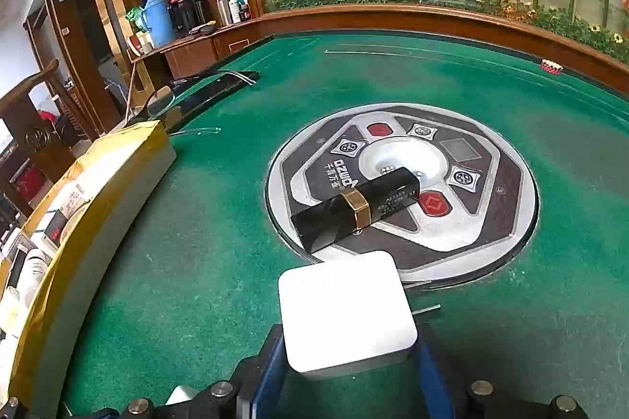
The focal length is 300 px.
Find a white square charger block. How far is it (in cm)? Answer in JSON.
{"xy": [346, 315], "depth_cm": 10.9}
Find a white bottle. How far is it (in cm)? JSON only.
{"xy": [234, 16], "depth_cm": 100.1}
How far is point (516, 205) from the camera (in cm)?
16.5
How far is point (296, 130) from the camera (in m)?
0.234
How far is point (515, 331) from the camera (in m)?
0.121
